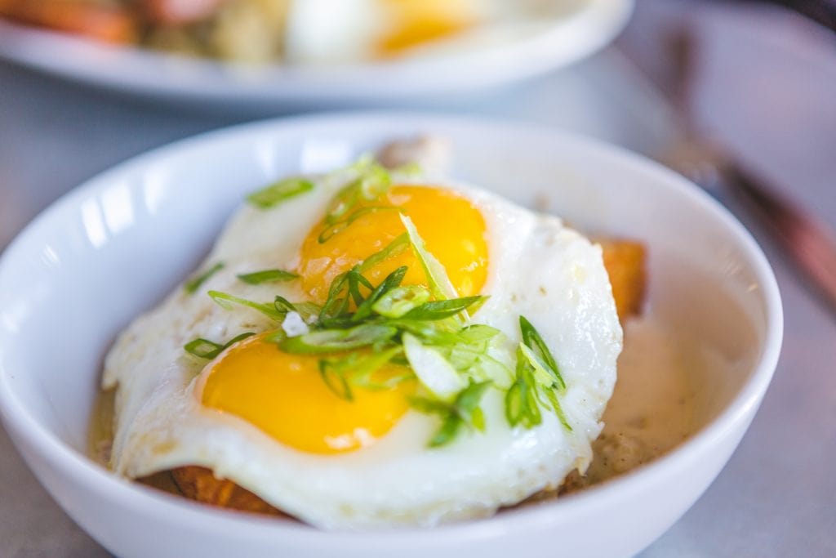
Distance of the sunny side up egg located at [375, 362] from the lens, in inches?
11.4 in
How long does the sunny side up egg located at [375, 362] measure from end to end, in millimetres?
123 mm
